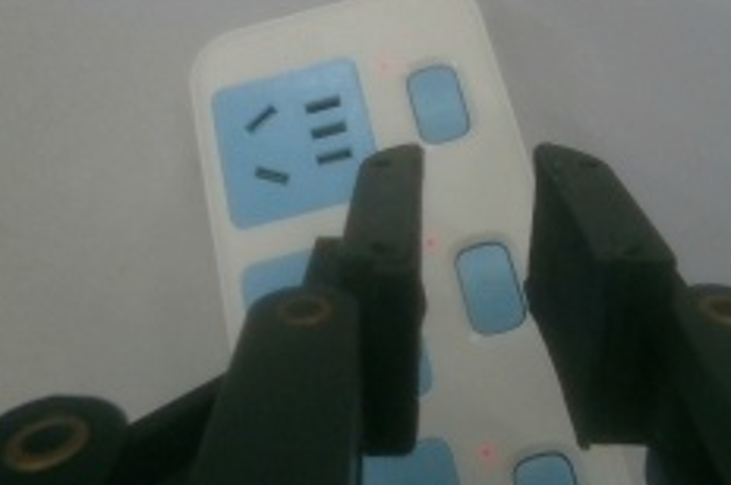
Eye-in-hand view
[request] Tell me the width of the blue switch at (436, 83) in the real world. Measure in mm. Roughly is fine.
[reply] 11 mm
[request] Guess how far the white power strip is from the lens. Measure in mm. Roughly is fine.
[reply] 157 mm
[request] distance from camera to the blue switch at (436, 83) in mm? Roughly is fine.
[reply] 156 mm
